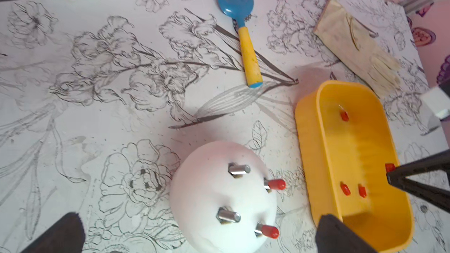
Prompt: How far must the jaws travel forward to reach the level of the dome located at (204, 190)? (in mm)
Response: 111

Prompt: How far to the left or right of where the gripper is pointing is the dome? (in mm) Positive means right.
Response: 3

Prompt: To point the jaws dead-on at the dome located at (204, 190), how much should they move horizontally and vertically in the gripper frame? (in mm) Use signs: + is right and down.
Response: (3, 103)

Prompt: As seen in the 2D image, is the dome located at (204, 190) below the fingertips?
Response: no

